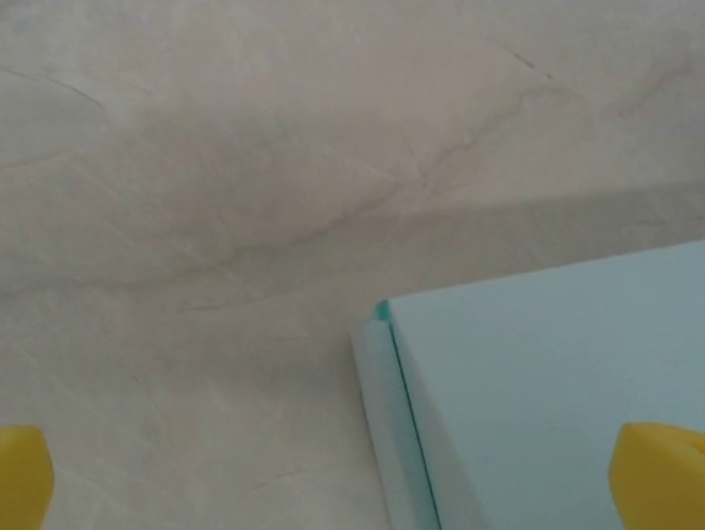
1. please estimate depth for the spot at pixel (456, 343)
~14.8 centimeters
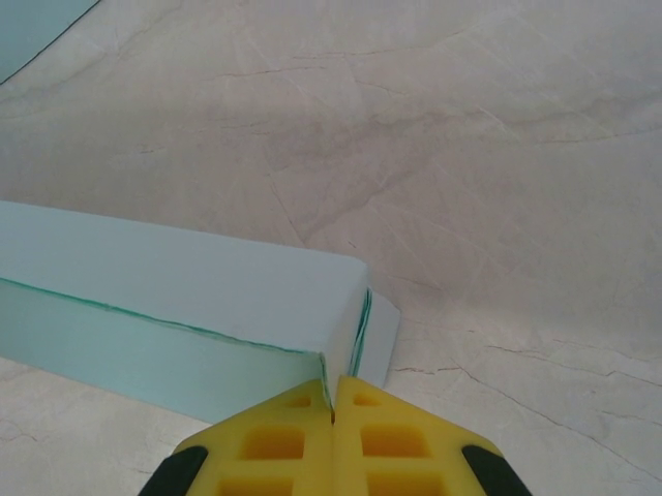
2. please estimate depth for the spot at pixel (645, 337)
~16.8 centimeters
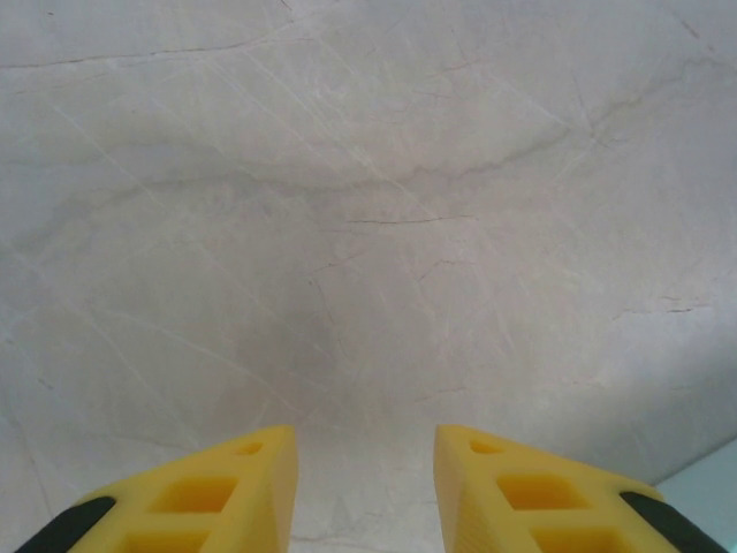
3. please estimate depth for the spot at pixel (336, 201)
~14.8 centimeters
